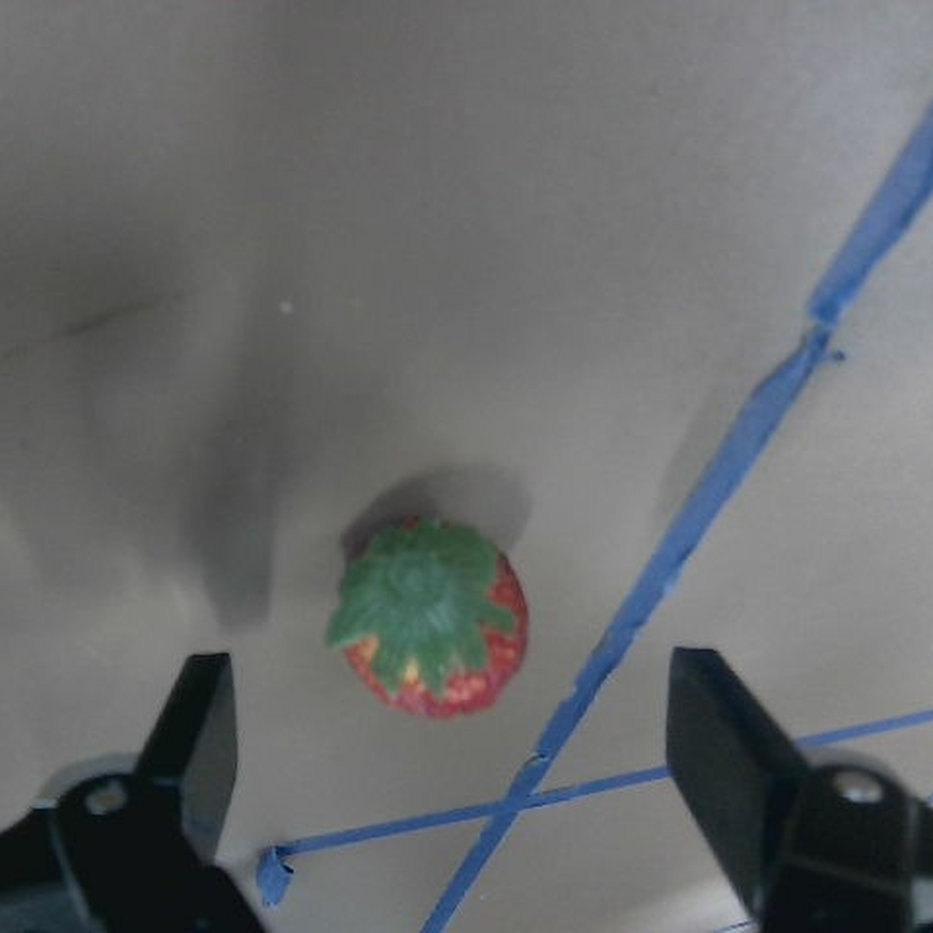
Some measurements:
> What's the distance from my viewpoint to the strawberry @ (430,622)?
It's 5.4 inches away.
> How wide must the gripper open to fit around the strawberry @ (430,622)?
Just about 1.2 inches.
